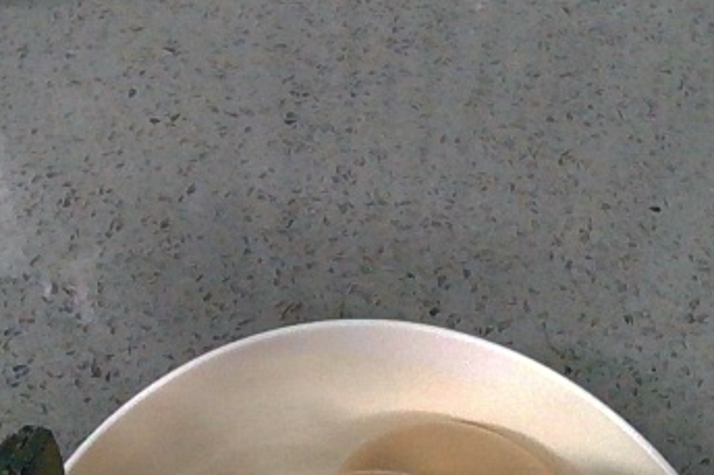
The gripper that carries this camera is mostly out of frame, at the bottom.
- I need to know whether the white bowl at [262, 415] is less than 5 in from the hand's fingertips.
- Yes.
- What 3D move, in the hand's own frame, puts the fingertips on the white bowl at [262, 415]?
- Left: 0.7 in, down: 1.2 in and forward: 1.8 in.
